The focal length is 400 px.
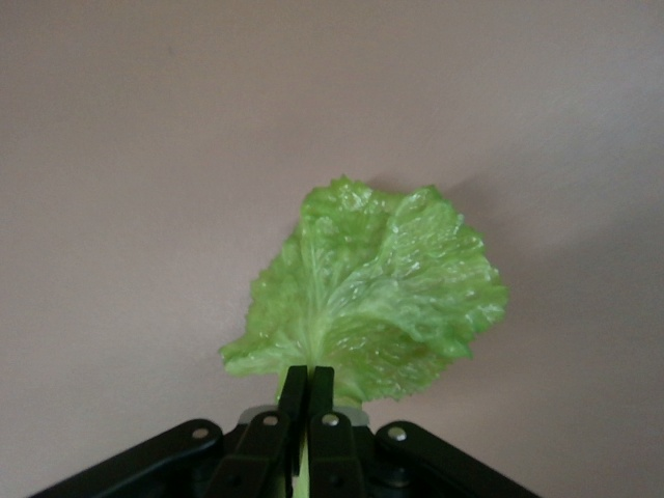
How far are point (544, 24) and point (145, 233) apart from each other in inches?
10.96

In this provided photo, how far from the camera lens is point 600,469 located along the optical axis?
0.749ft

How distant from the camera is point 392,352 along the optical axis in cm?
17.6

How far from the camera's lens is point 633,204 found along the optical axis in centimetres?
22.2

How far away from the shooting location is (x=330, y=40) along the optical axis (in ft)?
0.814

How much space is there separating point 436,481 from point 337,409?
0.161 feet

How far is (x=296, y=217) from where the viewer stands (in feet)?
0.835

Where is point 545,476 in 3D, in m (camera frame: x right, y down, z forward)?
(0.123, 0.131, 0.233)

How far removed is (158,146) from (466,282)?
218mm

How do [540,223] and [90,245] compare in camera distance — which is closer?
[540,223]

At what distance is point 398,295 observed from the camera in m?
0.173

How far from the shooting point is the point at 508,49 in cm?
23.0

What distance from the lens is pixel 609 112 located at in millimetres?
222

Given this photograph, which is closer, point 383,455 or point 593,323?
point 383,455

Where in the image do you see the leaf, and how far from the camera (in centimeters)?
[378, 296], 17.3 centimeters

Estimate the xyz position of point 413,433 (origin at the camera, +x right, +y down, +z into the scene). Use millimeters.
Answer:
(21, 49, 110)

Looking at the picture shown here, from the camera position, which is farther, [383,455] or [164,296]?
[164,296]

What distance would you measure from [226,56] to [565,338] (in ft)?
0.890
